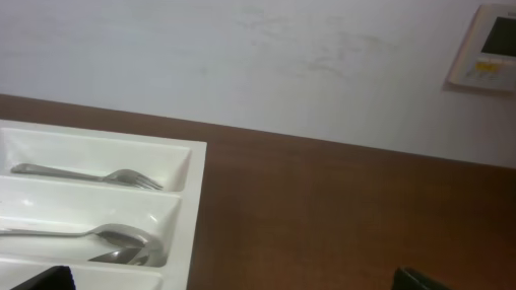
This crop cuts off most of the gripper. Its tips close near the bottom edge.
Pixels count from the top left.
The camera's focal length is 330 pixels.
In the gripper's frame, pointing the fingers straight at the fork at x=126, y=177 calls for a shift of 0.13 m to the left and 0.12 m down.
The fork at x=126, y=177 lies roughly 0.35 m from the fingertips.
